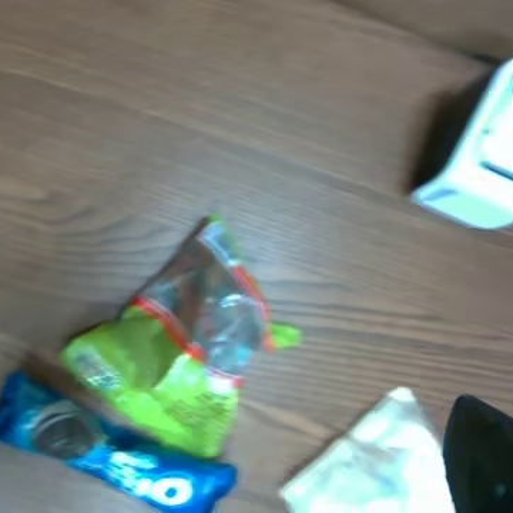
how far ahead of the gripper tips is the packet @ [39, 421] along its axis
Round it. Roughly 7 in.
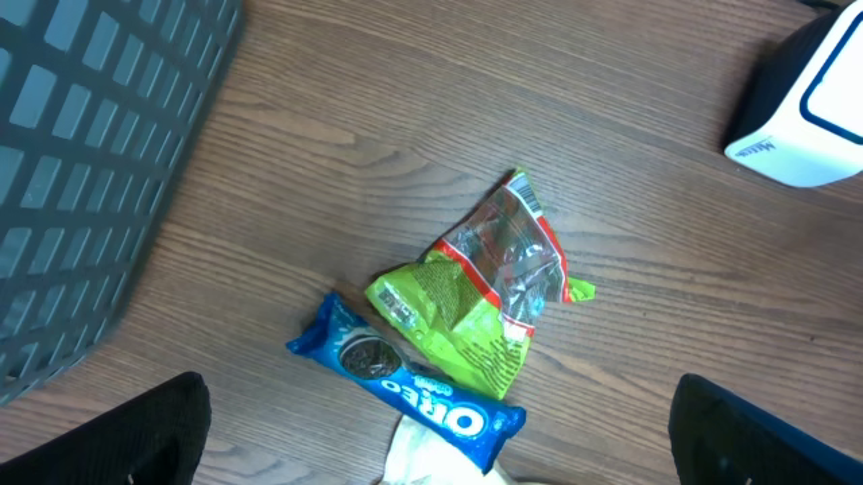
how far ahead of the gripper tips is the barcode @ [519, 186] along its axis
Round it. Roughly 11 in.
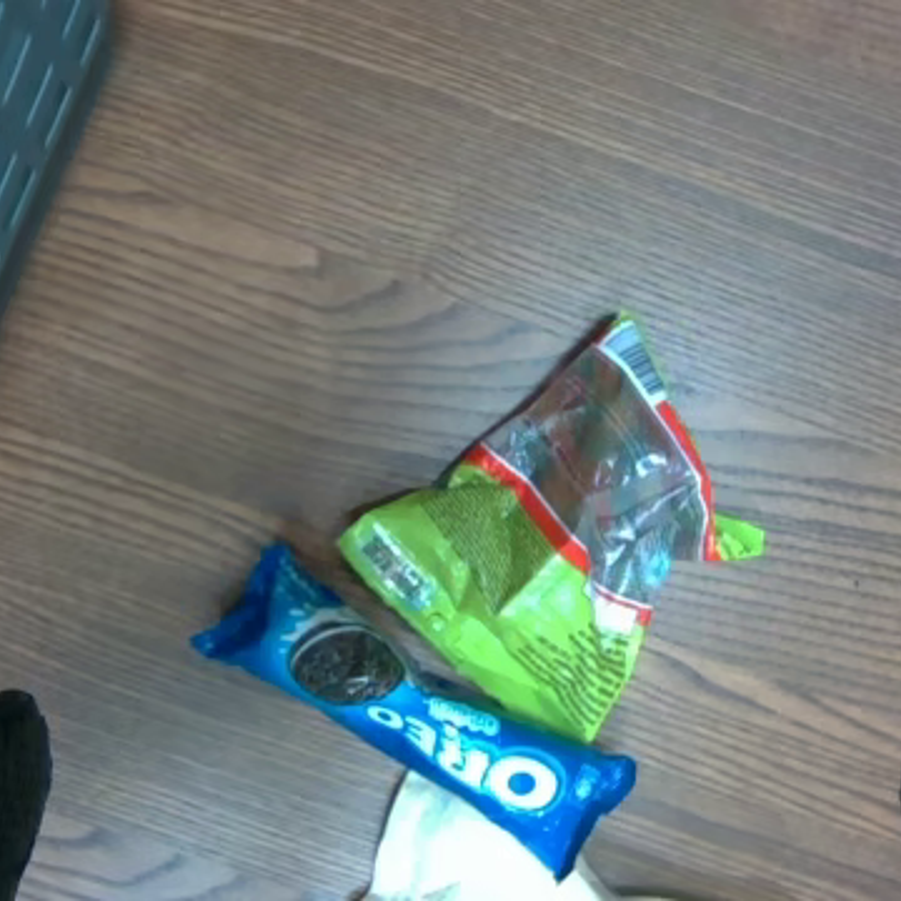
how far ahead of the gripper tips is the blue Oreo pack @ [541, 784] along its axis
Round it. Roughly 7 in.
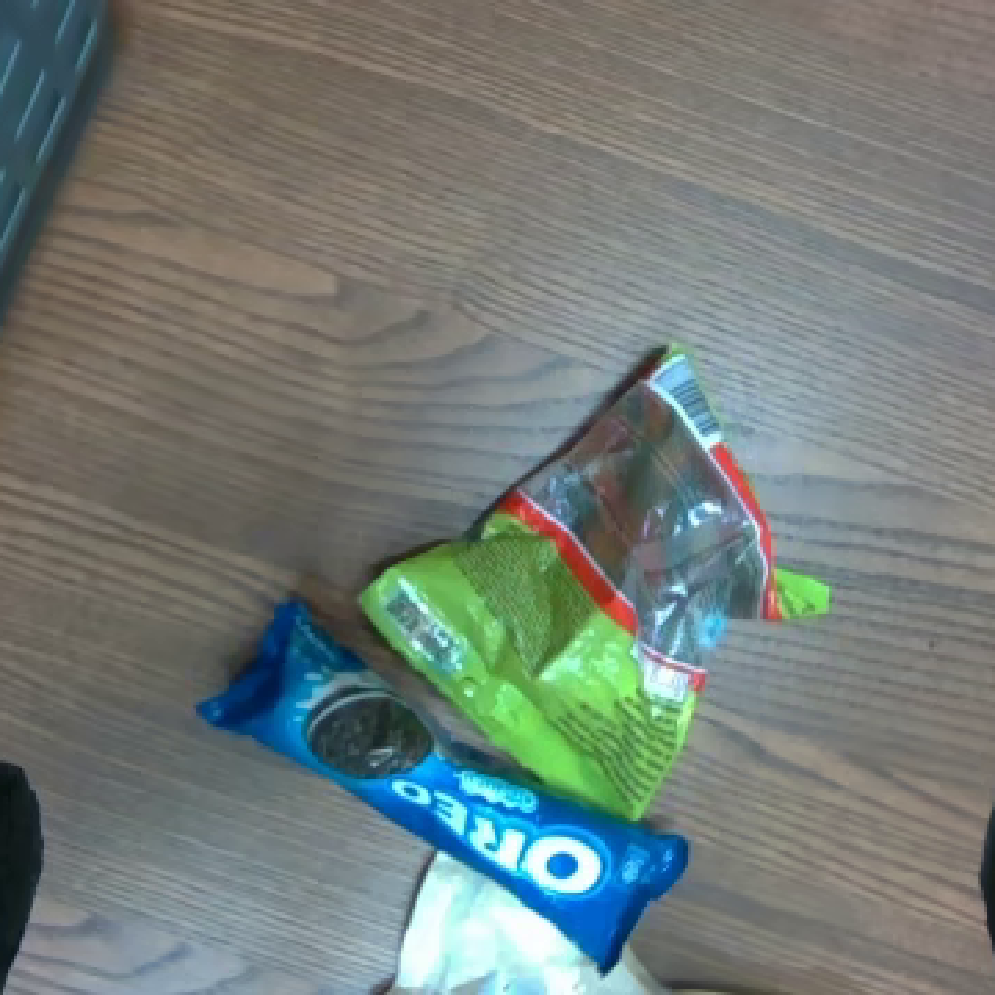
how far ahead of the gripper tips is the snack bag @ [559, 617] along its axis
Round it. Roughly 9 in.
